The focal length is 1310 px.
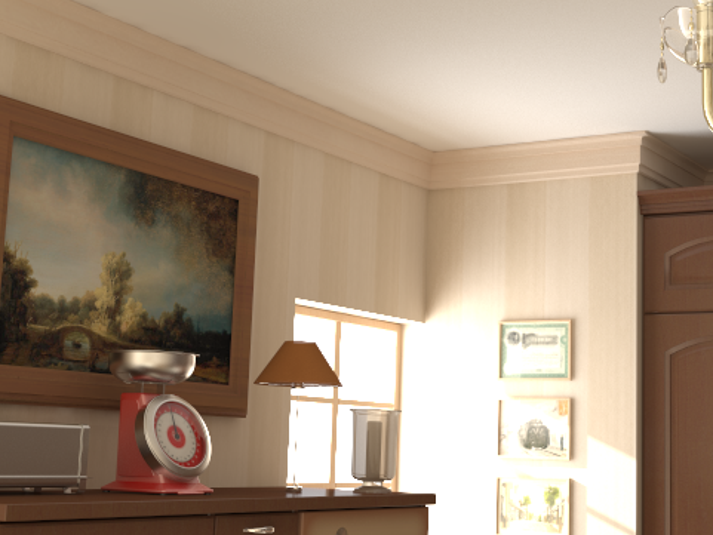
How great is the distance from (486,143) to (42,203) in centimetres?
180

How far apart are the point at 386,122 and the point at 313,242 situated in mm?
481

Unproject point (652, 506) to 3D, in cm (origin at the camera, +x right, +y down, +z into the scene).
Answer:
(92, 74, 408)

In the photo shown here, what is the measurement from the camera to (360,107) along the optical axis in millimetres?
4040

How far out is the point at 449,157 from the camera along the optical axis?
4.59 meters

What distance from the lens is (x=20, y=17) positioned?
3.07 metres

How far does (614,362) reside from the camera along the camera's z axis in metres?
4.17

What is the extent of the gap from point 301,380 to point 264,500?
1.56 ft

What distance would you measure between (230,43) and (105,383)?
936 mm

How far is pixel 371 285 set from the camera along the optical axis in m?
4.30

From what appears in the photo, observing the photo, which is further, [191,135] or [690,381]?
[690,381]

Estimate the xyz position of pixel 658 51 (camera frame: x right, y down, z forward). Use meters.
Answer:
(0.78, -0.56, 3.35)

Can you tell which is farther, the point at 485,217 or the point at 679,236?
the point at 485,217

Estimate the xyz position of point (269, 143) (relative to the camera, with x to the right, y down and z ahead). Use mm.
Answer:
(-256, -366, 3872)

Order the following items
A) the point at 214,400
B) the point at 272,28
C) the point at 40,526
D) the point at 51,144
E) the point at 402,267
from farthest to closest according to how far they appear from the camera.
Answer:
1. the point at 402,267
2. the point at 214,400
3. the point at 272,28
4. the point at 51,144
5. the point at 40,526

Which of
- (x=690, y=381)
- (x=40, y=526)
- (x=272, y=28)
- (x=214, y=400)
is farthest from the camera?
(x=690, y=381)

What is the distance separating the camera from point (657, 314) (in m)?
4.15

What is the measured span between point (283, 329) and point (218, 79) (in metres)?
0.76

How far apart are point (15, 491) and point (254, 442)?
92 centimetres

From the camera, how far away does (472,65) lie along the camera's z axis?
11.7 feet

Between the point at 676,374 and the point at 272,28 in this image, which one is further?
the point at 676,374

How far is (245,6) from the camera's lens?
3157 millimetres

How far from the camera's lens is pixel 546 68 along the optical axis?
355 centimetres
